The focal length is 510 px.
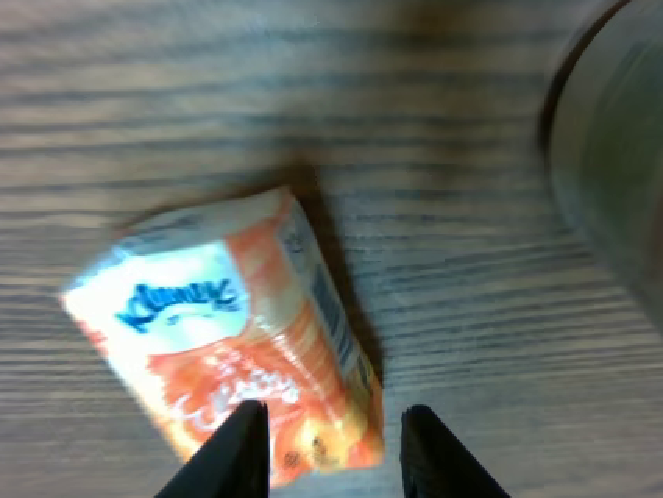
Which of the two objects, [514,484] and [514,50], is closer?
[514,50]

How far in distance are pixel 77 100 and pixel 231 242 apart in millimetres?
52

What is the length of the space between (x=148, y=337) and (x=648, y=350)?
0.133 metres

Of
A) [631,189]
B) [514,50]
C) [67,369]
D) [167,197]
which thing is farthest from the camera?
[67,369]

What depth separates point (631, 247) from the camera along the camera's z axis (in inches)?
2.96

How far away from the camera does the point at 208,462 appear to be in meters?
0.069

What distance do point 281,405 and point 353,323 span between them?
3.2cm

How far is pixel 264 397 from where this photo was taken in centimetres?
12.1

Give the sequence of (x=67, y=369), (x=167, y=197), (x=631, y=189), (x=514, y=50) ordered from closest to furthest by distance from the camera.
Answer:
(x=631, y=189) → (x=514, y=50) → (x=167, y=197) → (x=67, y=369)

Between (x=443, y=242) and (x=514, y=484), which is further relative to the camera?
(x=514, y=484)

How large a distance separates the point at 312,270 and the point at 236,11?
5.8 cm

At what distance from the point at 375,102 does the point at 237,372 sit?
0.226 ft

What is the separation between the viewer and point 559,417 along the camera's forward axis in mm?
155

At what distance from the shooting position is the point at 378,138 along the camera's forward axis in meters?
0.117

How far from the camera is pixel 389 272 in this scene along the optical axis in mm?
134

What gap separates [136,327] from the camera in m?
0.113

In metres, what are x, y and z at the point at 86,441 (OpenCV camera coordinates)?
(-0.083, 0.065, 0.173)

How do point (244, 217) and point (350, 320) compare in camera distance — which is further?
point (350, 320)

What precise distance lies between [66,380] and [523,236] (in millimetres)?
143

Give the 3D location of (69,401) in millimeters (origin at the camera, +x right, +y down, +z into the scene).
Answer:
(-85, 49, 164)

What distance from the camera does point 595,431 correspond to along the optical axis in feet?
0.514

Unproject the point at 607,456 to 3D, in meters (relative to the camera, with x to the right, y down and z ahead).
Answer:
(0.089, 0.067, 0.162)

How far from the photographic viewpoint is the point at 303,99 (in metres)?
0.114
